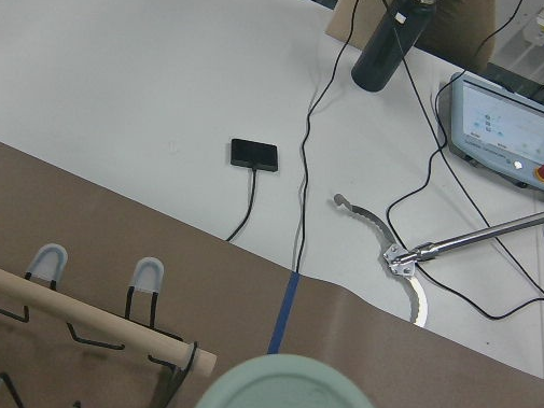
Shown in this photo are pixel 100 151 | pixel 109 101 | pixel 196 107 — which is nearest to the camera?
pixel 100 151

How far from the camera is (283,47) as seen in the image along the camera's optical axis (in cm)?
93.8

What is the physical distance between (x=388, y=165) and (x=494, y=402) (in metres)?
0.410

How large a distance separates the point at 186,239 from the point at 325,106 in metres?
0.448

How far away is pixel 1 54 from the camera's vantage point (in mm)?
719

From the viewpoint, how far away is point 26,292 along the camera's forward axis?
0.282 m

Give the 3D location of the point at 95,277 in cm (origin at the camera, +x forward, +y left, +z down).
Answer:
(48.4, 17.3, 7.2)

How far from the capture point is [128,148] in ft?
2.301

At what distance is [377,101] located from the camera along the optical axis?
0.934m

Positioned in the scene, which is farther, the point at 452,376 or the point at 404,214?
the point at 404,214

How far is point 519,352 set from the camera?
2.393 feet

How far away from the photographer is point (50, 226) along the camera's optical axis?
1.626 ft

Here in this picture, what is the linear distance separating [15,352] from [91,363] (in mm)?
64

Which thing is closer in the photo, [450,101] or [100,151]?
[100,151]

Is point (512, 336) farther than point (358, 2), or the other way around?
point (358, 2)

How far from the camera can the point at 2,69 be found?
706mm

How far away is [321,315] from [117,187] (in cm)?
31.9

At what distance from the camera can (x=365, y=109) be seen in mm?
913

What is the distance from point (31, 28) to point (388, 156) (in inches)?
24.38

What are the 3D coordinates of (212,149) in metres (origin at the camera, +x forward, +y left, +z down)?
(0.749, 0.090, -0.083)

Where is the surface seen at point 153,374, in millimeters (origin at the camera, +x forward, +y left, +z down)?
(450, 107, 153)

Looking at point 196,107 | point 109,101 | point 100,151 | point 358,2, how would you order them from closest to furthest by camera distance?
1. point 100,151
2. point 109,101
3. point 196,107
4. point 358,2

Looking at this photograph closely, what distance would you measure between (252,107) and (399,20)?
0.282 metres
